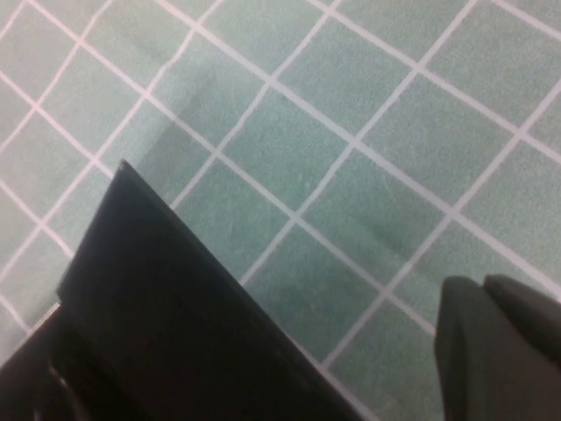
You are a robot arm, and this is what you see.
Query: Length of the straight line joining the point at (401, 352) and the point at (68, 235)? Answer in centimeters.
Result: Estimated: 16.8 centimeters.
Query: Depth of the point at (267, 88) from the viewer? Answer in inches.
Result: Estimated at 10.3 inches.
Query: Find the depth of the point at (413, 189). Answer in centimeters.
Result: Somewhere near 23.1 centimeters.
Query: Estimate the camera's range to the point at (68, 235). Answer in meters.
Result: The camera is 0.265 meters from the point at (68, 235).
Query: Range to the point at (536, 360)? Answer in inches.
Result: Maybe 3.3 inches.
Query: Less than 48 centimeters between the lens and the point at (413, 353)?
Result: Yes.
